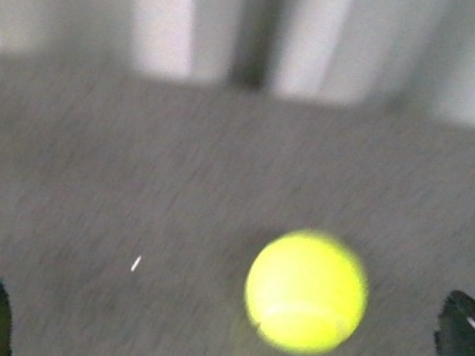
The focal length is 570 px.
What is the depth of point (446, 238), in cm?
39.9
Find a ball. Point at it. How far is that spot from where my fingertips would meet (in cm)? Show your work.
Where the fingertips would meet: pixel (213, 304), depth ≈ 10.0 cm
Ball: pixel (307, 291), depth ≈ 29.6 cm
Ahead = object depth - fingertip depth = 29.6 - 10.0 = 19.6 cm
Right of the fingertips ≈ 6.5 cm
Down from the fingertips ≈ 3.8 cm
Total distance = √(ahead² + right² + down²) = √(19.6² + 6.5² + 3.8²) = 21.0 cm
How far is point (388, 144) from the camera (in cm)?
45.5
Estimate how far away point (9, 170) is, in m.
0.413
